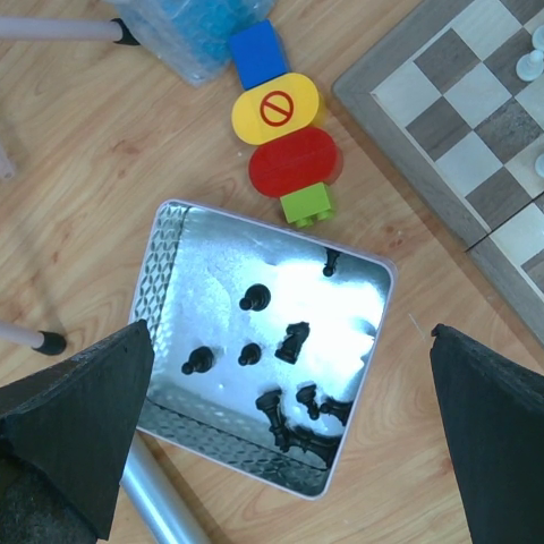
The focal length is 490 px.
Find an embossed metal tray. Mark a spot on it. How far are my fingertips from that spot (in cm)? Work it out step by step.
Where the fingertips would meet: pixel (290, 334), depth ≈ 14.9 cm
Embossed metal tray: pixel (218, 252), depth ≈ 38.3 cm
Forward = object depth − fingertip depth = 38.3 − 14.9 = 23.4 cm
Right of the fingertips ≈ -5.9 cm
Down from the fingertips ≈ -3.7 cm
Total distance = √(forward² + right² + down²) = √(23.4² + (-5.9)² + (-3.7)²) = 24.4 cm
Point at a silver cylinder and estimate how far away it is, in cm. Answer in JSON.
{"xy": [158, 503], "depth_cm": 38.2}
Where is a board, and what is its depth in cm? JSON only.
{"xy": [458, 121], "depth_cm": 31.3}
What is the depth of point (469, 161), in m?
0.314
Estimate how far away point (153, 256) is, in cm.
36.0
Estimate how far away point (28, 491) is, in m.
0.080
